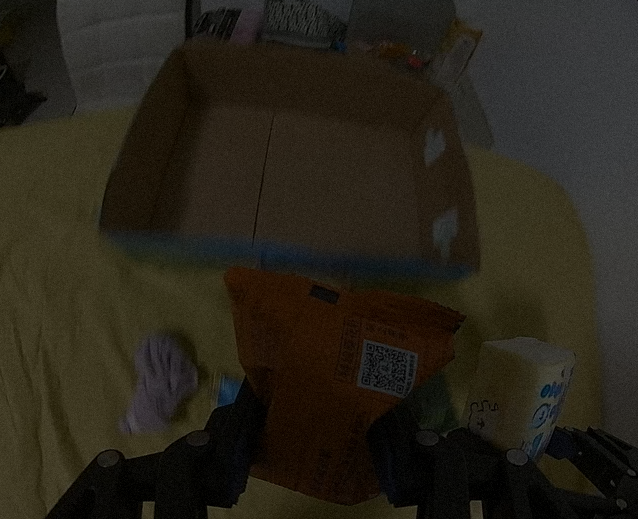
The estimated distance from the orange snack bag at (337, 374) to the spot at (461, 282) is 32.8 centimeters.
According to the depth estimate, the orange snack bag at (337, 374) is 8.0 centimeters from the camera.
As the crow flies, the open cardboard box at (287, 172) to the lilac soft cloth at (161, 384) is 26.7 centimeters.
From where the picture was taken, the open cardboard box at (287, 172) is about 35.6 centimeters away.
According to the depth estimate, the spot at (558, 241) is 41.3 centimeters from the camera.
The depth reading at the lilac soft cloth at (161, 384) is 23.8 centimeters.
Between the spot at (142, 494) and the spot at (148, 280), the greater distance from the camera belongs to the spot at (148, 280).
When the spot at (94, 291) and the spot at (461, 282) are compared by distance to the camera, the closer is the spot at (94, 291).
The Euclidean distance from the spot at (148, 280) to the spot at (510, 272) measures 45.4 centimeters.
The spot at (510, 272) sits 37.6 centimeters from the camera.
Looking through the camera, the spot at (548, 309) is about 36.7 centimeters away.
